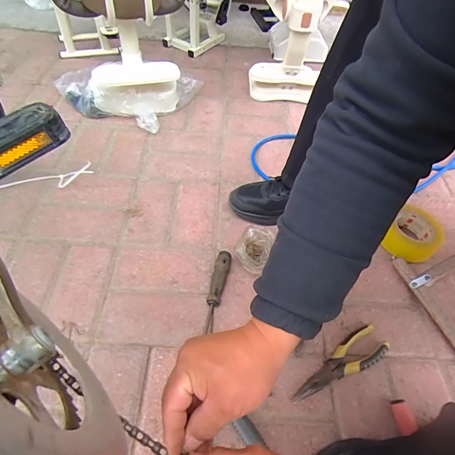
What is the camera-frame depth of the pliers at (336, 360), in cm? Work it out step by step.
Opposite edges: (292, 401), (373, 327)
True span across the view ≈ 18.6 cm
Span in pixels = √((373 - 292)² + (401 - 327)²) = 110 px
Focal length ≈ 310 px
Distance = focal length × true span / span in pixels = 310 × 18.6 / 110 = 52.4 cm
